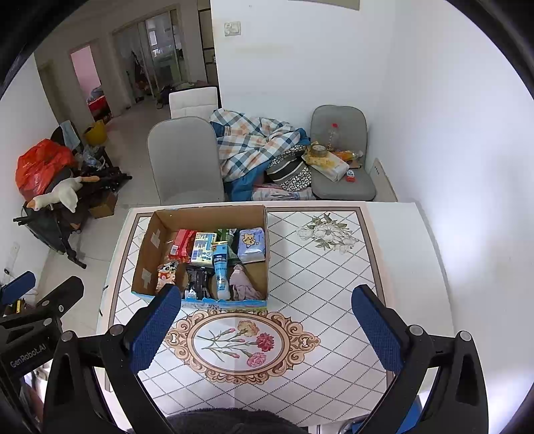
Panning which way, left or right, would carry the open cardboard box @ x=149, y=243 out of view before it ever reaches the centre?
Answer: right
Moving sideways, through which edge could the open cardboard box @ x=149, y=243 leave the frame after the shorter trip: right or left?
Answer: left
